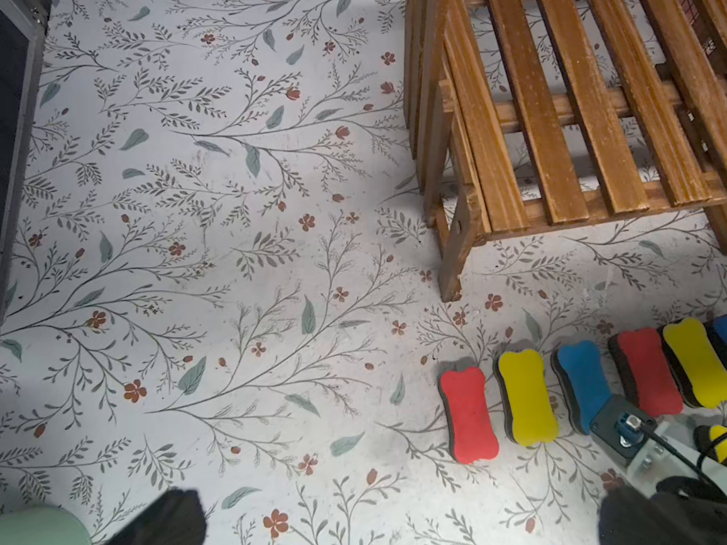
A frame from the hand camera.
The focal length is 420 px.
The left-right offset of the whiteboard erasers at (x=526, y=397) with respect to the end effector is 4.4 in right.
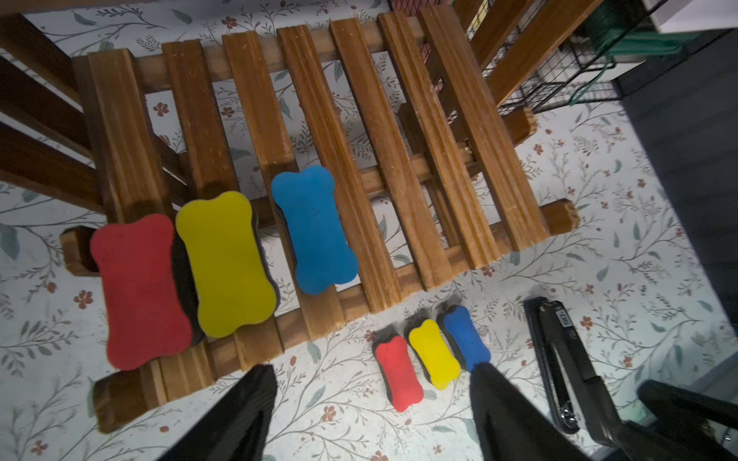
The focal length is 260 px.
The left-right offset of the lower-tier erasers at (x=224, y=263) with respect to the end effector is 3.0 in left.
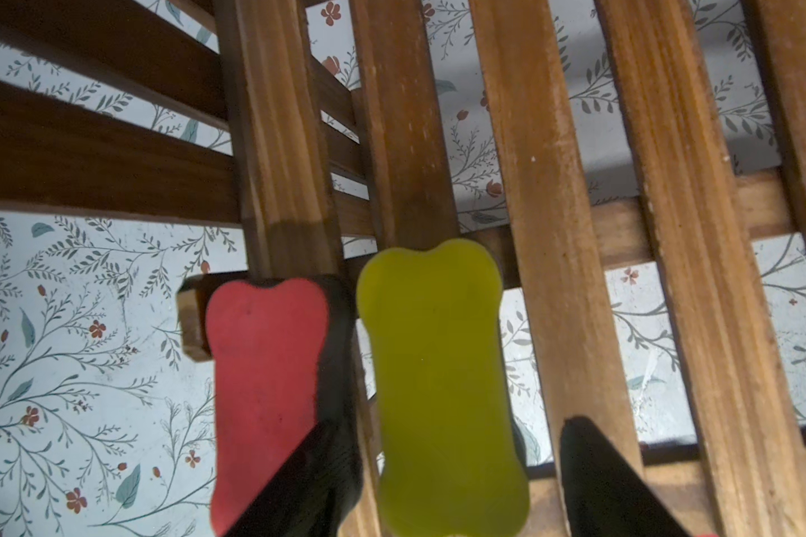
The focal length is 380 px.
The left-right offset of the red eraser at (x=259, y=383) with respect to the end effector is 2.0 in left.
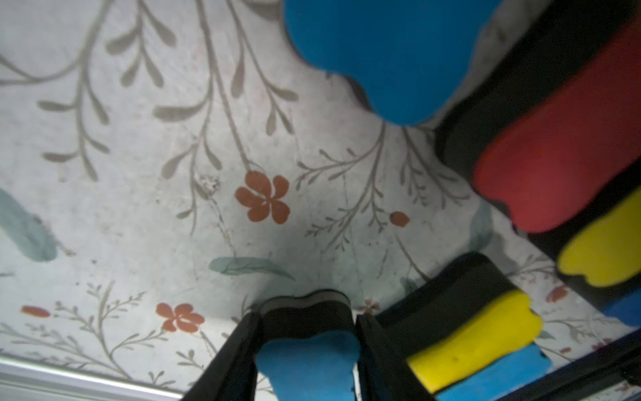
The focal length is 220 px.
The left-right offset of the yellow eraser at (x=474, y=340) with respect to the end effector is 2.5 in right.
